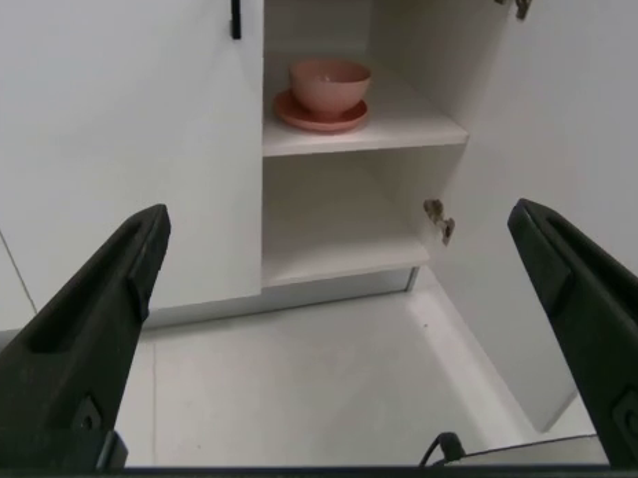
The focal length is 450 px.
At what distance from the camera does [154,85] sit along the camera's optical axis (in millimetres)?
557

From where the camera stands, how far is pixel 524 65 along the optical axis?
645mm

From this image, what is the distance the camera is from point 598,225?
1.909 feet

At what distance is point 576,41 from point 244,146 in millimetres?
449

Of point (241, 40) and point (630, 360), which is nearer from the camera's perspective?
point (630, 360)

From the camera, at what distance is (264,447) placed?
71.0 centimetres

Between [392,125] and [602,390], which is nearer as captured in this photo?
[602,390]

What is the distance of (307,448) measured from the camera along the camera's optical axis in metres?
0.715

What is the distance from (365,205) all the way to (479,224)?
30.2cm

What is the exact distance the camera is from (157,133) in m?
0.595

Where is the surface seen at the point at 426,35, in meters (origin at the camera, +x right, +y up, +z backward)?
(0.200, 0.378, -0.845)

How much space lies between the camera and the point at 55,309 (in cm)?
8.5

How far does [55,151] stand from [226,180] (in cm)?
22.3

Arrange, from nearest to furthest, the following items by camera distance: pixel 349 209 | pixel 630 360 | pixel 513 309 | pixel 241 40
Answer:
pixel 630 360 < pixel 241 40 < pixel 513 309 < pixel 349 209

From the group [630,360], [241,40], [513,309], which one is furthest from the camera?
[513,309]

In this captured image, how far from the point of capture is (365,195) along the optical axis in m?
1.053

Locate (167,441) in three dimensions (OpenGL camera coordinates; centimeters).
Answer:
(-24.1, -32.2, -70.1)

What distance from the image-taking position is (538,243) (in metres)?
0.114

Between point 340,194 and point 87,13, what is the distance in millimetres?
650

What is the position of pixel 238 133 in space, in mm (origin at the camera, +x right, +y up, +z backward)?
(-112, 145, -626)

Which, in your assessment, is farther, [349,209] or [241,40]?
[349,209]

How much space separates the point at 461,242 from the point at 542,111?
28.0 centimetres

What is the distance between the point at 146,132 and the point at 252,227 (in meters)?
0.221
